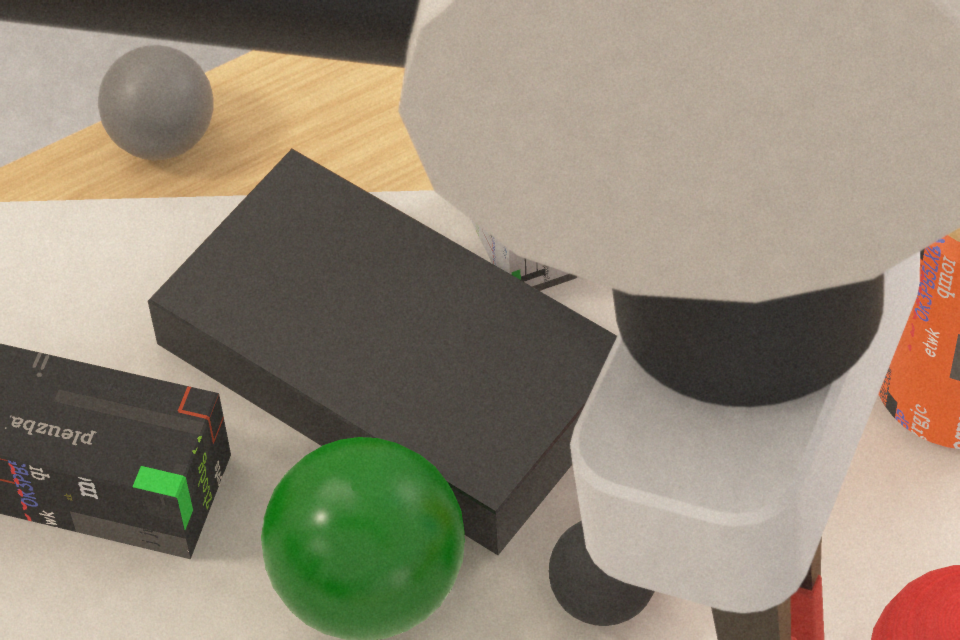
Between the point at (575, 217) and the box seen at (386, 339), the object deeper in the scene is the box seen at (386, 339).
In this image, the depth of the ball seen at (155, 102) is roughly 102.2 cm.
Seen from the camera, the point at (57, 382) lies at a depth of 94.8 cm.
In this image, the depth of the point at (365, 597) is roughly 89.1 cm.
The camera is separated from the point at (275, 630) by 94.0 cm.
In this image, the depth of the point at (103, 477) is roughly 92.7 cm.
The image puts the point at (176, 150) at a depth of 103.6 cm.
